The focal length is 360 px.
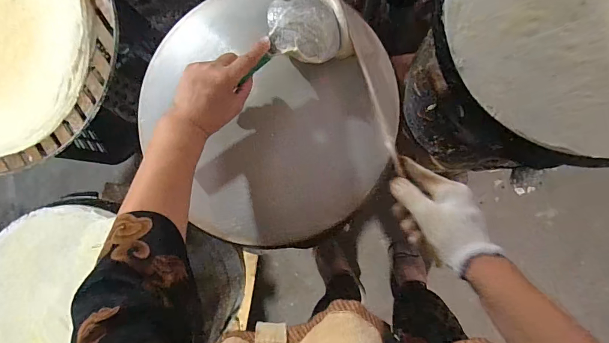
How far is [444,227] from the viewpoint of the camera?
1.319 ft

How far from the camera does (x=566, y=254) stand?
3.511 feet

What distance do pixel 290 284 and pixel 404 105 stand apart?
0.740 meters

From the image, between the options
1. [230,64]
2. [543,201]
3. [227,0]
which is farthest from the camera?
[543,201]

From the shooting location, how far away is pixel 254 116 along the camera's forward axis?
0.487 metres

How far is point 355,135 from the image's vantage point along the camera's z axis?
0.487 m

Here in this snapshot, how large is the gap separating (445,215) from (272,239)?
228 mm

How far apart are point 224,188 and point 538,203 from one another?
3.319ft

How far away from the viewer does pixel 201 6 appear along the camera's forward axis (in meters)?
0.514

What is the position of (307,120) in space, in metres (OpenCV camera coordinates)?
(0.003, -0.070, 0.491)

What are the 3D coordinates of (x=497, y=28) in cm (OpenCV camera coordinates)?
(24.5, -18.2, 47.2)

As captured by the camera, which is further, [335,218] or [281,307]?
[281,307]

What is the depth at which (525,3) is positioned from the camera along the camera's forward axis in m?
0.463

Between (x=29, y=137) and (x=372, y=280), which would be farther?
(x=372, y=280)

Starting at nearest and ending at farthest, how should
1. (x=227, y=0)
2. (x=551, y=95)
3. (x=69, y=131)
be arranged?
(x=551, y=95), (x=227, y=0), (x=69, y=131)

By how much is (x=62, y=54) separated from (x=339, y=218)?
46.5 centimetres

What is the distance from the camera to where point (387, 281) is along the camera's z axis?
3.971 ft

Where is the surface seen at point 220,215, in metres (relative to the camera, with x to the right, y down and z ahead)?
(-0.121, 0.062, 0.507)

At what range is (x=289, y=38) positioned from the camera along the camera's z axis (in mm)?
439

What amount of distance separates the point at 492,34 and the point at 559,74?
94mm

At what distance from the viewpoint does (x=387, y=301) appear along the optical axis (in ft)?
3.961

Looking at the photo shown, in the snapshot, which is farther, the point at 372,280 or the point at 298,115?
the point at 372,280

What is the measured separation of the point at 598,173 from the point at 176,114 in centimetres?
119.5
